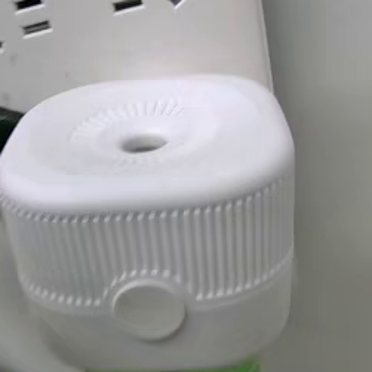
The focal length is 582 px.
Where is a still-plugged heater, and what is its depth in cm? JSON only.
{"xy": [145, 209], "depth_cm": 9.4}
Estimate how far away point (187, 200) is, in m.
0.09
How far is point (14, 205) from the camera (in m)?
0.10
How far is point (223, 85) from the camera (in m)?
0.12
